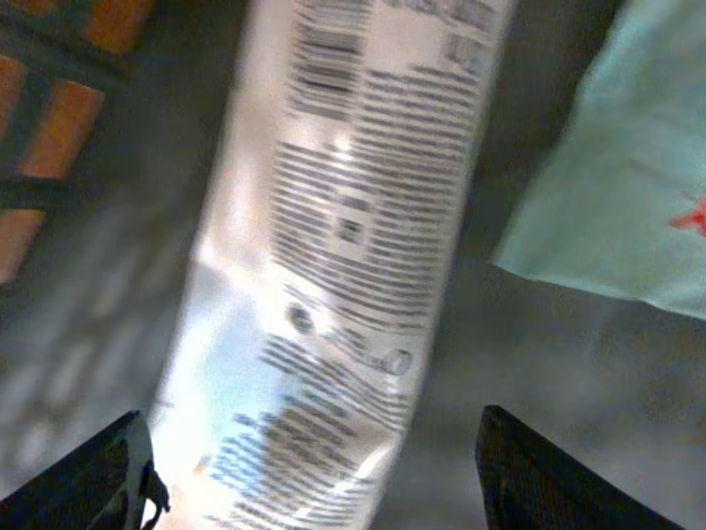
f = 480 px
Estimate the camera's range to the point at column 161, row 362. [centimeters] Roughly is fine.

Around 14 centimeters

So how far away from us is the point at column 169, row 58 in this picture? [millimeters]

Around 120 millimeters

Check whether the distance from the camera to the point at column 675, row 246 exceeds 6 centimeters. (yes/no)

Yes

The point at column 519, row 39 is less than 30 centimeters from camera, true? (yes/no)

Yes

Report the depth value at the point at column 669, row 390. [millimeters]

Around 122 millimeters

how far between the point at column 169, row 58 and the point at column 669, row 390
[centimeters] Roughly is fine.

Around 15 centimeters

